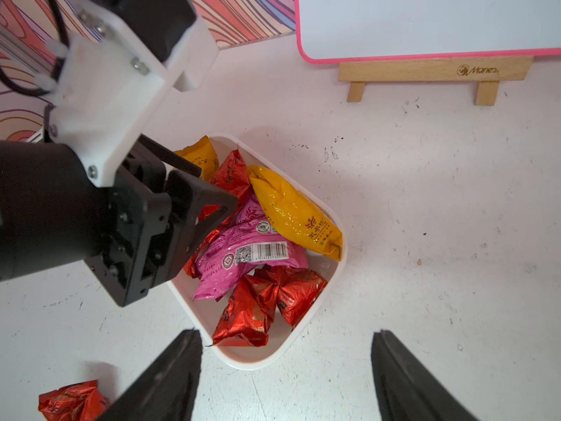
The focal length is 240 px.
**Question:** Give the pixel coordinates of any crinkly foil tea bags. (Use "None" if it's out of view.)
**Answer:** [257, 251]

